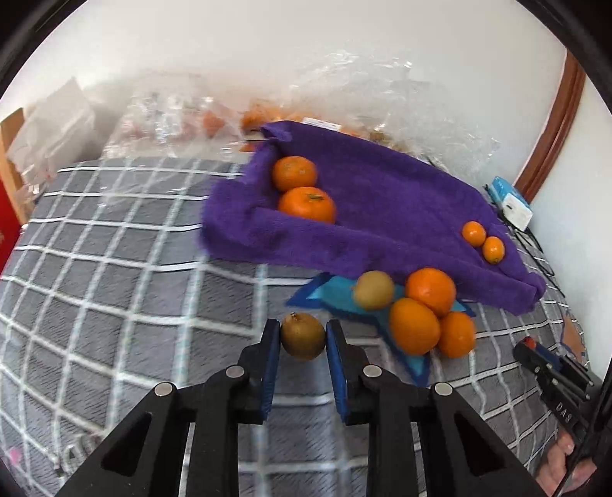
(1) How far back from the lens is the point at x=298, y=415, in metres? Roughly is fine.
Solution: 0.10 metres
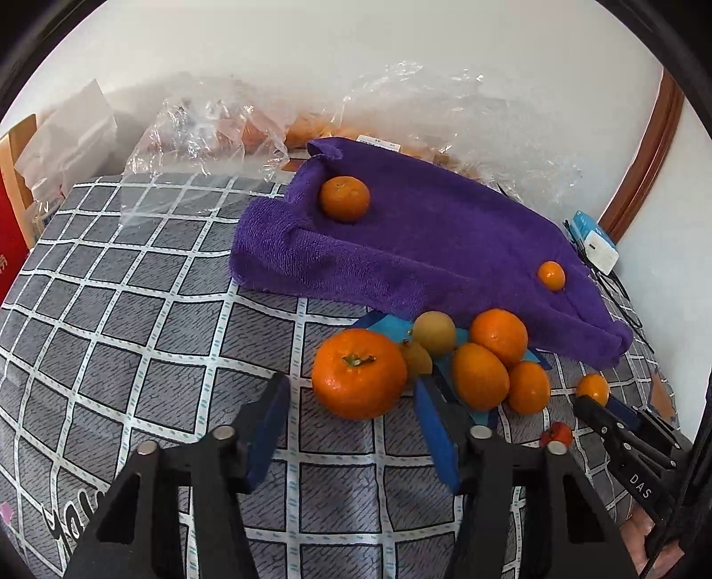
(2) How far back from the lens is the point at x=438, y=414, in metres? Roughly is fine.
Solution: 0.08 metres
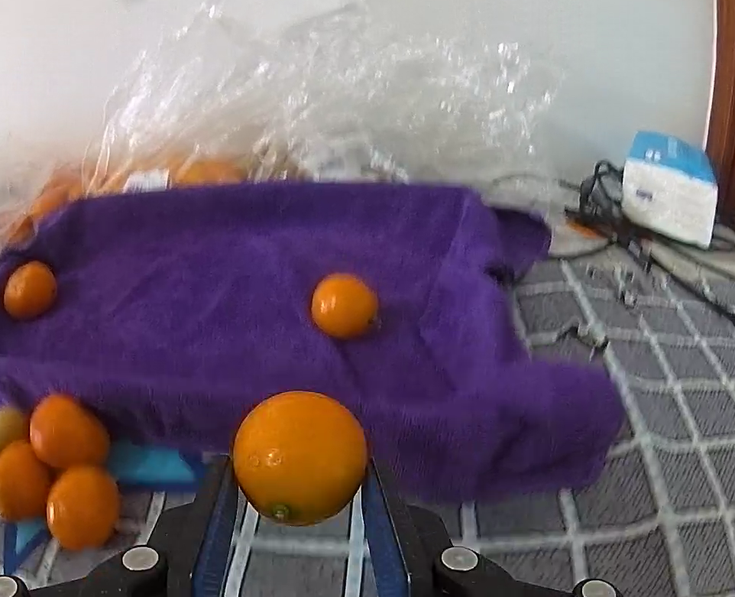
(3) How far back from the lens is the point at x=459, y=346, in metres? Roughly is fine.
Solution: 0.22 metres
